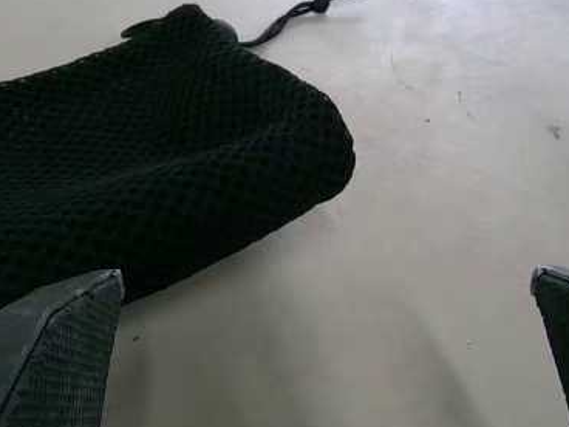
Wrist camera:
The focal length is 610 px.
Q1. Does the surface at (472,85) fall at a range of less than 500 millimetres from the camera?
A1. Yes

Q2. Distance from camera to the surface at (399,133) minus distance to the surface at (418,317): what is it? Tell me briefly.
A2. Around 52 millimetres deeper.

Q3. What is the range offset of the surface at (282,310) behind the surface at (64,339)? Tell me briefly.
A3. Close to 64 millimetres.

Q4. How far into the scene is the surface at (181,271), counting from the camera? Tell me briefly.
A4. Looks like 137 millimetres.

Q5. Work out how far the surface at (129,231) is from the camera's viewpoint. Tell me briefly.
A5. 123 millimetres, roughly.

